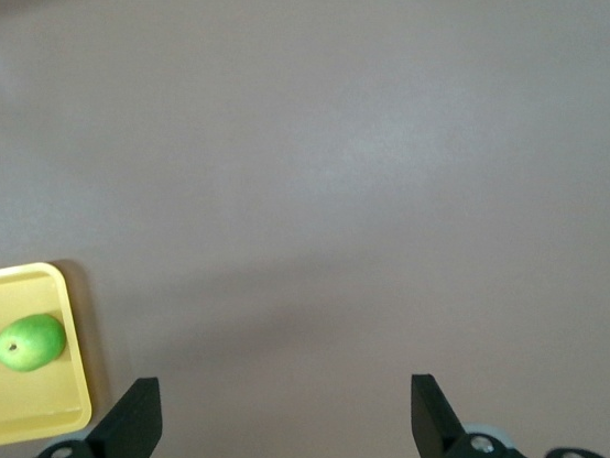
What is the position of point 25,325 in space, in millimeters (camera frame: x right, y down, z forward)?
(-397, 137, 609)

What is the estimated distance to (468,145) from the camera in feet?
2.01

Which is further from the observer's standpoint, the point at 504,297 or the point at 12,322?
the point at 12,322

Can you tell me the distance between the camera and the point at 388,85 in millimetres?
615

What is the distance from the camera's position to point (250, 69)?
0.62 meters

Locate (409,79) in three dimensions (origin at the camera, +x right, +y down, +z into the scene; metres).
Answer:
(0.151, -0.216, 0.612)

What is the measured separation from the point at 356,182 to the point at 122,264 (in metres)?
0.38

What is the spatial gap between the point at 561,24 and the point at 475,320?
445mm

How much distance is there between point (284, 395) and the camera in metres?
0.66

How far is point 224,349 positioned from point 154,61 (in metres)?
0.45

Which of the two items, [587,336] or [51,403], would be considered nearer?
[587,336]

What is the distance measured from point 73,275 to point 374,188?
1.581 feet

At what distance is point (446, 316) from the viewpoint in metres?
0.63

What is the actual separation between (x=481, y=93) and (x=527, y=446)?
1.764 feet

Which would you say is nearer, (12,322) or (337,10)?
(337,10)

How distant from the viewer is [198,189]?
2.107ft

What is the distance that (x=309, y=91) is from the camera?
622mm

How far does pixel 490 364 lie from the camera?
0.63 metres

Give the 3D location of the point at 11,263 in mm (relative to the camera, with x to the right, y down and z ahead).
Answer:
(-457, 54, 668)

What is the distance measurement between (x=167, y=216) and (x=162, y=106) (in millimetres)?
164

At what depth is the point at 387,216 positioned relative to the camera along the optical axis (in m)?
0.63
